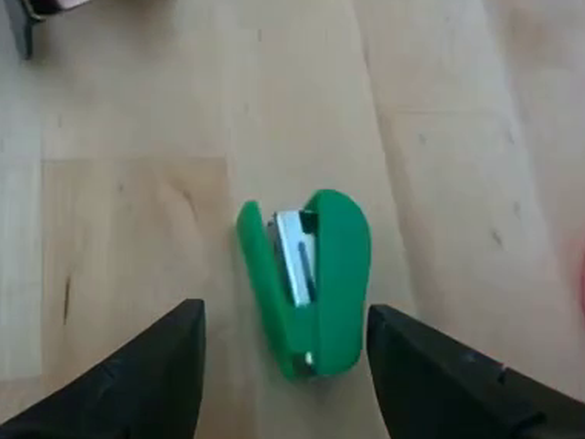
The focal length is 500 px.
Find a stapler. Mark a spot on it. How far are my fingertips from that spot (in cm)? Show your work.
Where the fingertips would meet: pixel (287, 324), depth ≈ 11.0 cm
Stapler: pixel (307, 254), depth ≈ 10.8 cm
Ahead = object depth - fingertip depth = 10.8 - 11.0 = -0.2 cm
Right of the fingertips ≈ 0.4 cm
Down from the fingertips ≈ -1.5 cm
Straight-line distance = sqrt(ahead^2 + right^2 + down^2) = sqrt((-0.2)^2 + 0.4^2 + (-1.5)^2) = 1.6 cm
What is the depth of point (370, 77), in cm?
14.3
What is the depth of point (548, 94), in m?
0.16
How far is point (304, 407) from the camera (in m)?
0.11
